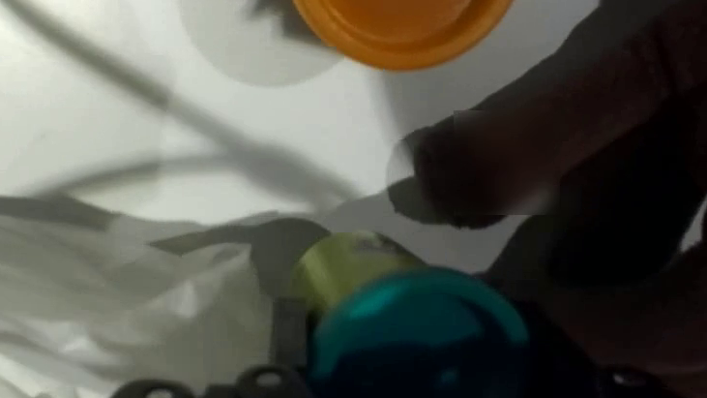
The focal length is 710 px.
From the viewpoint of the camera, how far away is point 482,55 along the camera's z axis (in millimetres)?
221

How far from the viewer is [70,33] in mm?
196

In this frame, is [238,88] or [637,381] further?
[238,88]

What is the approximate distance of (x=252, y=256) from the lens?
22.7 centimetres

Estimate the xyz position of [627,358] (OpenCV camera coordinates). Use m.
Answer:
(0.074, 0.044, 0.200)

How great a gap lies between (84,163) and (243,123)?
0.050 metres

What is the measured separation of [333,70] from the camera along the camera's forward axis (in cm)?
21.4

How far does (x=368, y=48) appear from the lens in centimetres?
15.8

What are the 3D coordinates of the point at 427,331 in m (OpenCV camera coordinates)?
(0.016, 0.028, 0.151)

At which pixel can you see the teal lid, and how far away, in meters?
(424, 376), 0.152 meters

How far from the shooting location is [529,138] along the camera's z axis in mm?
206

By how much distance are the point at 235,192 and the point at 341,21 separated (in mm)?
82

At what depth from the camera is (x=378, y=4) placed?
0.156m

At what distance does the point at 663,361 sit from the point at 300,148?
0.384 ft

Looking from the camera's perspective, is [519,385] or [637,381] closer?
[637,381]

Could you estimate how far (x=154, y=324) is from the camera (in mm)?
182

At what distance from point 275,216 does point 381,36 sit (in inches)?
3.33
